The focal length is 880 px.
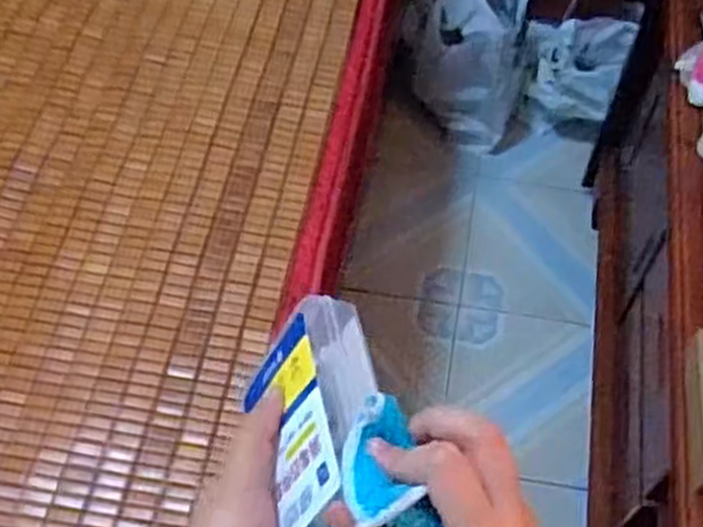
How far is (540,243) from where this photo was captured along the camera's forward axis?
167.7 centimetres

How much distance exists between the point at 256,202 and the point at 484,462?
2.558 ft

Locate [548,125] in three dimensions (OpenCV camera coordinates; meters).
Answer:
(0.419, -0.295, 1.852)

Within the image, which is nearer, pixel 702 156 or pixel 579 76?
pixel 702 156

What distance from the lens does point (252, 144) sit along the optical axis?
1156 millimetres

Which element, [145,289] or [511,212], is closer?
[145,289]

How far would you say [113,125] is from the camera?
117.1 centimetres

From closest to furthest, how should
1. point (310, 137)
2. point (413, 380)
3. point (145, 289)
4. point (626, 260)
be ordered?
point (145, 289), point (310, 137), point (626, 260), point (413, 380)

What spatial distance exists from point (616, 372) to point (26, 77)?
0.96 m

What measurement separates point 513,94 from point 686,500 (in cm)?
109.5

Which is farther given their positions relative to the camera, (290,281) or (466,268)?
(466,268)

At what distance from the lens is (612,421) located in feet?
4.25

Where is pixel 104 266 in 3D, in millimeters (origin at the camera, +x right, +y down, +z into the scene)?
(-286, 4, 1048)

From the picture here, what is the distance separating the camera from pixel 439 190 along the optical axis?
1.76 meters

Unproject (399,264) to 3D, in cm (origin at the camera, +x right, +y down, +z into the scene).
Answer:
(9.2, 0.2, 166.6)

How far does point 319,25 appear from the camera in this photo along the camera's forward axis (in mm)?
1276

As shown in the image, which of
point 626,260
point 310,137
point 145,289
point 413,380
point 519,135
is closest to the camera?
point 145,289

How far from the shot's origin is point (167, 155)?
1.14 metres

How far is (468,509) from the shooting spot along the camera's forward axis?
0.34 meters

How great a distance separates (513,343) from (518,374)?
0.193ft

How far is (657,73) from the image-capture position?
52.64 inches

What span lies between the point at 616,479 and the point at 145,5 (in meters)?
0.96

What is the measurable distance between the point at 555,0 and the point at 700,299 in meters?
1.09
